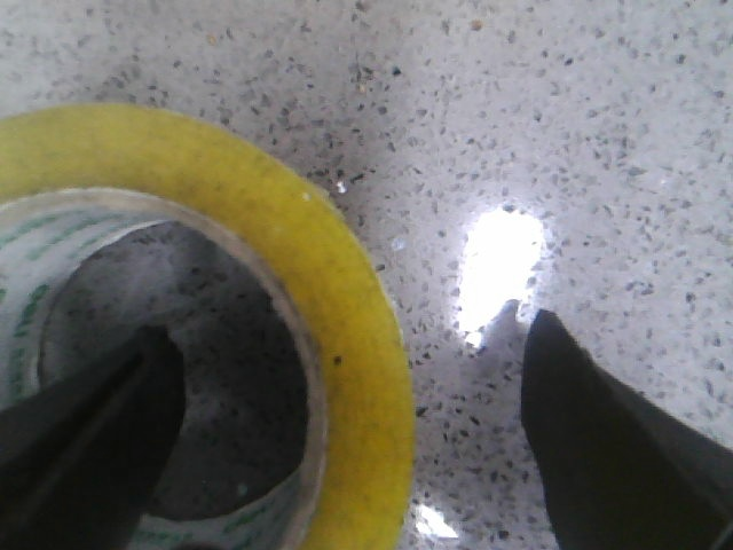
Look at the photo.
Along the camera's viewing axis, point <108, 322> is 146 mm out.
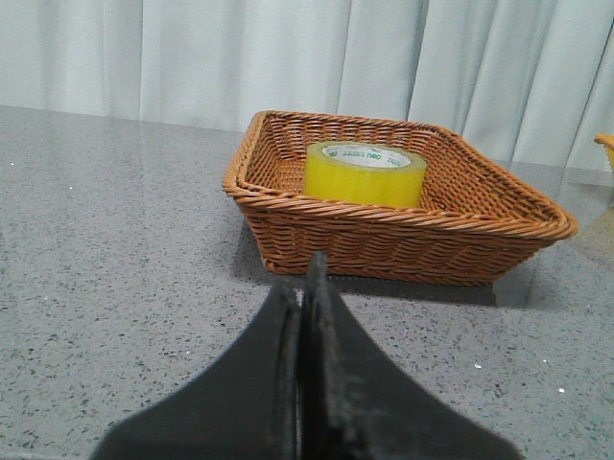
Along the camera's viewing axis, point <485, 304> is 333 mm out.
